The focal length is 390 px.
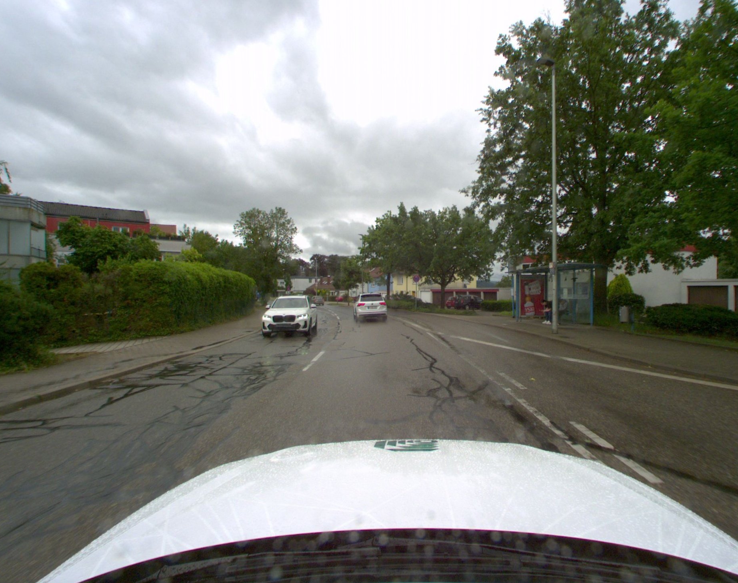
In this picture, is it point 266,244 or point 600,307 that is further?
point 266,244

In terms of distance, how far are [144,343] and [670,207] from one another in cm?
1628

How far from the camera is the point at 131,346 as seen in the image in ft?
43.2

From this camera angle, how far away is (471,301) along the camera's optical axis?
140 feet

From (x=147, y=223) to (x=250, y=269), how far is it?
1139 cm

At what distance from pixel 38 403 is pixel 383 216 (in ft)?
136

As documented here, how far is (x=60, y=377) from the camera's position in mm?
8319

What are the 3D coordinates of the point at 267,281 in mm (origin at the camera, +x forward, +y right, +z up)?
(50325, -12574, 1268)

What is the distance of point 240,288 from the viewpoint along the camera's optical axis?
2695 centimetres

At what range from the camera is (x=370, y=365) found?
28.1ft

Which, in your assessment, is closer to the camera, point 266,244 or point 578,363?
point 578,363

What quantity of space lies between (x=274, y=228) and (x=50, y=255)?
2164cm

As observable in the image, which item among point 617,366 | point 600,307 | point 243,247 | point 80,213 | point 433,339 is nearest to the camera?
point 617,366

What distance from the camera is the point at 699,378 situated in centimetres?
589

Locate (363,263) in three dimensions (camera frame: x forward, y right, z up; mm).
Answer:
(46270, -374, 3313)

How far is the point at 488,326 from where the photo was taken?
641 inches

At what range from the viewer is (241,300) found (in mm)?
29046

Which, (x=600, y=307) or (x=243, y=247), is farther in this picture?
(x=243, y=247)

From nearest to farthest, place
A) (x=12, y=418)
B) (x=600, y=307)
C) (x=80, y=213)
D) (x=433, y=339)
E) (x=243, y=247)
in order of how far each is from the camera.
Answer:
(x=12, y=418) → (x=433, y=339) → (x=600, y=307) → (x=80, y=213) → (x=243, y=247)

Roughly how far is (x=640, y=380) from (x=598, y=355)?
257cm

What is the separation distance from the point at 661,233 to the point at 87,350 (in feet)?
55.1

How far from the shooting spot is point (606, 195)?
1507cm

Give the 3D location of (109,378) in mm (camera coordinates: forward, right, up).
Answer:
(8127, -5076, -1691)
